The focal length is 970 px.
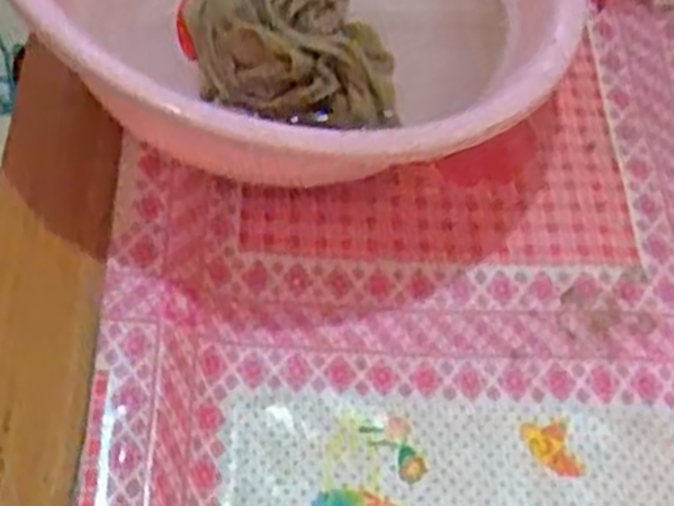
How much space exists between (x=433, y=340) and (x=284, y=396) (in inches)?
3.54

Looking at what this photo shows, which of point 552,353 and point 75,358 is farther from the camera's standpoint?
point 552,353

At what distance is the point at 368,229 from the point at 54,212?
7.18 inches

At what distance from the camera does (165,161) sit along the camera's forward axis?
561 millimetres

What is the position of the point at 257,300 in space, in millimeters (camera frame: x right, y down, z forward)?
(-45, 27, 544)

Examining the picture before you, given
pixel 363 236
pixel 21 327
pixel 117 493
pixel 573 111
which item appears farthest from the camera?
pixel 573 111

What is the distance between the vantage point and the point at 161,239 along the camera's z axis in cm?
53.5

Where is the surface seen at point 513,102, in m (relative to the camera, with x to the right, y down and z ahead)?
(0.091, -0.077, 0.515)

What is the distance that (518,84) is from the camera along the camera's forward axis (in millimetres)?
525

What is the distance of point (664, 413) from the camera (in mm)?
521

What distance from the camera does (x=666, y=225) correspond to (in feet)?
1.945

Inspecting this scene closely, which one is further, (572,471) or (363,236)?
(363,236)

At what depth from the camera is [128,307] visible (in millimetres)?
505

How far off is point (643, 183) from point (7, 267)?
1.249 feet

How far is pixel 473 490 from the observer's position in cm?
48.9

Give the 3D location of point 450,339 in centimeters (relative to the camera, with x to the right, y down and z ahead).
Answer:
(6.2, 4.8, 54.0)

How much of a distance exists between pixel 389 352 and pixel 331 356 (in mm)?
32

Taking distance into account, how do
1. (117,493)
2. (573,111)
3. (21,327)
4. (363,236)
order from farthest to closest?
(573,111), (363,236), (21,327), (117,493)

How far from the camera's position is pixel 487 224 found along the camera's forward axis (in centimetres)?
58.6

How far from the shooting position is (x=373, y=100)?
1.802ft

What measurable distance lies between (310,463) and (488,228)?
0.185m

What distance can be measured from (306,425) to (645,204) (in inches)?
9.97
